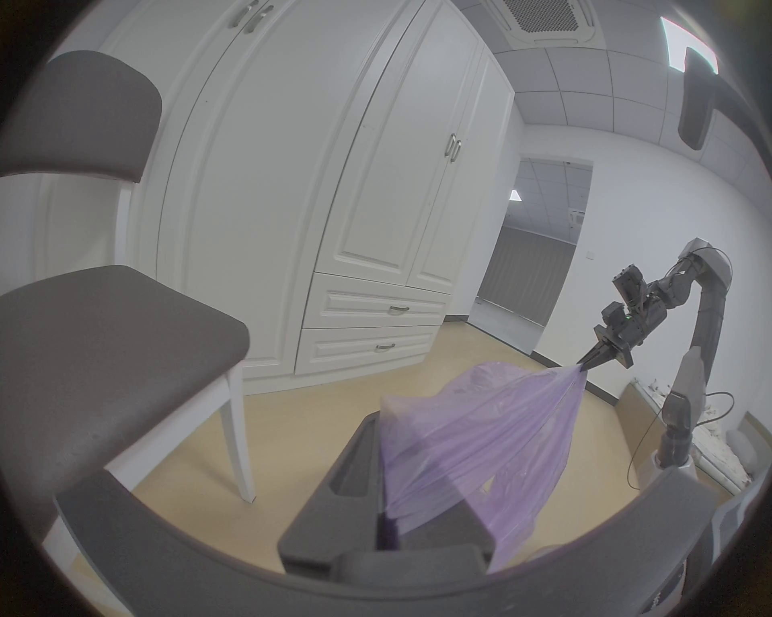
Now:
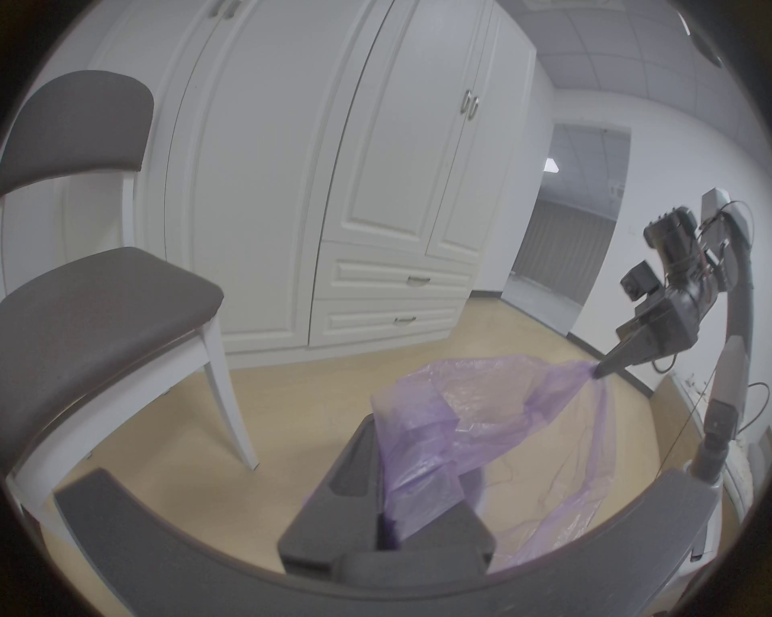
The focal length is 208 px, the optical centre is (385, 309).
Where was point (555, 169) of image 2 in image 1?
[518, 199]
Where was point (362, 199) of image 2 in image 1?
[354, 234]
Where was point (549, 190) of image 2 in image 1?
[511, 218]
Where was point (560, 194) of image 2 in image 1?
[522, 222]
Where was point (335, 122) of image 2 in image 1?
[336, 159]
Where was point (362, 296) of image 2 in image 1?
[348, 325]
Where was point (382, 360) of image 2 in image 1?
[364, 386]
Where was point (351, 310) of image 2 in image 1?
[336, 338]
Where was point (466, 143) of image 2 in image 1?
[447, 184]
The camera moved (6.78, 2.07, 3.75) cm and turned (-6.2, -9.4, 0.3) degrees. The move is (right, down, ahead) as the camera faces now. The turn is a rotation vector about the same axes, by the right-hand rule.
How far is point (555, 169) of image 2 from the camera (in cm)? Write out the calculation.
In image 1: (518, 199)
Lens distortion: too large to triangulate
Depth by eye ≈ 315.2 cm
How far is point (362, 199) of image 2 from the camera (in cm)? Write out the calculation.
In image 1: (354, 234)
Lens distortion: too large to triangulate
Depth by eye ≈ 54.4 cm
